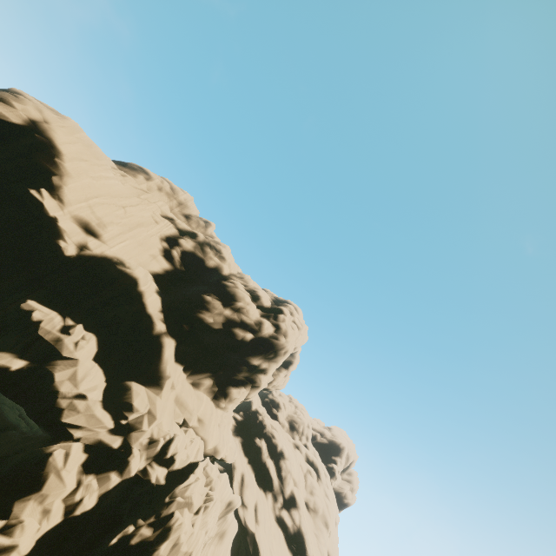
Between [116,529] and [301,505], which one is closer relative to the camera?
[116,529]

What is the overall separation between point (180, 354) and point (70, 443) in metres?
9.76

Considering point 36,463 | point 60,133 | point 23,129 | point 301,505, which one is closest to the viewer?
point 36,463

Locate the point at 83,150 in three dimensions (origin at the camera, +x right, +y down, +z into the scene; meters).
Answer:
(-16.65, -10.92, 23.84)

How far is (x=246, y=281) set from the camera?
35.3m

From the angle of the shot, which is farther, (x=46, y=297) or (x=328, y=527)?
(x=328, y=527)

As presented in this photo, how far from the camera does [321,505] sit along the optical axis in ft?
133

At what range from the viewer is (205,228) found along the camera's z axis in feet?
134

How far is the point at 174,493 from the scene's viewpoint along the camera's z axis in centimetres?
1634

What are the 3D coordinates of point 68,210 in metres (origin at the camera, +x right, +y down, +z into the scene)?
(-16.12, -5.17, 21.36)

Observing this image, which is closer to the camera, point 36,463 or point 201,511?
point 36,463

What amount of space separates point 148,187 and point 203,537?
36085 millimetres

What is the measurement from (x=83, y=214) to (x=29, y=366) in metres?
12.0

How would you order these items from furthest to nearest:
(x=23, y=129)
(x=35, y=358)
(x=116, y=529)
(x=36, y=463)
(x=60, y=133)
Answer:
1. (x=60, y=133)
2. (x=23, y=129)
3. (x=35, y=358)
4. (x=116, y=529)
5. (x=36, y=463)

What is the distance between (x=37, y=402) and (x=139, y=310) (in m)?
8.21

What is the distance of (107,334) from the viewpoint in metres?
20.3

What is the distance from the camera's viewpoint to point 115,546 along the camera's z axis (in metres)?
13.9

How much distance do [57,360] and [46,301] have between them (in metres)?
4.23

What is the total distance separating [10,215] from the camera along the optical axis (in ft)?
64.0

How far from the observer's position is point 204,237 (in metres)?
36.1

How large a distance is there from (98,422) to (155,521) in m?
6.24

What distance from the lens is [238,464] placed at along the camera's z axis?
36.5 meters

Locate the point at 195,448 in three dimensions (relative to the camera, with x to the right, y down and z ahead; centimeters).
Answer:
(-578, 1202, 1958)
